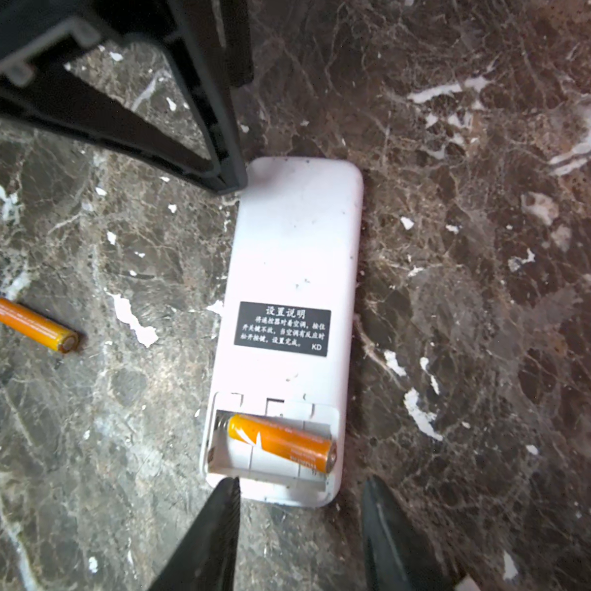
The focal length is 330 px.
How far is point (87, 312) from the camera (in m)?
0.16
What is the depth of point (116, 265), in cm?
16.5
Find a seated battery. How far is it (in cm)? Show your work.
Pixel: (282, 442)
Opposite edges: (229, 421), (333, 458)
Size in pixels = sqrt((333 - 229)^2 + (458 - 421)^2) = 110 px
Real size ≈ 4.1 cm
Distance from the camera = focal length * real size / size in pixels = 330 * 4.1 / 110 = 12.3 cm
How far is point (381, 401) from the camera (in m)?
0.14
